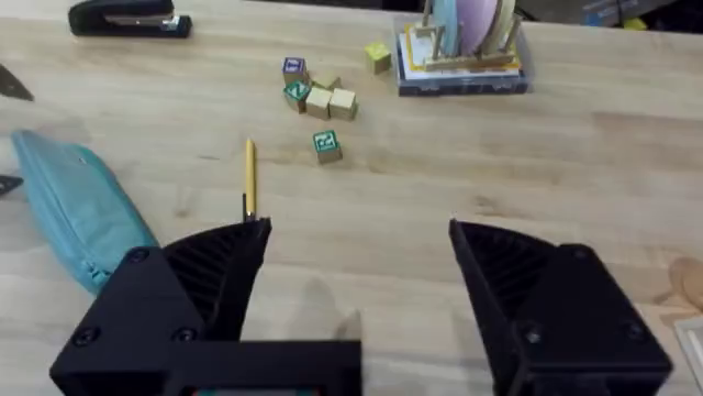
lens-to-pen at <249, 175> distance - 52cm.
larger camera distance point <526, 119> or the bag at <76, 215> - Point <526, 119>.
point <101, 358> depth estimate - 10cm.
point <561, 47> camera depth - 64cm.
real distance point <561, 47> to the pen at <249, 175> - 52cm.
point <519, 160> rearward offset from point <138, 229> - 8cm.
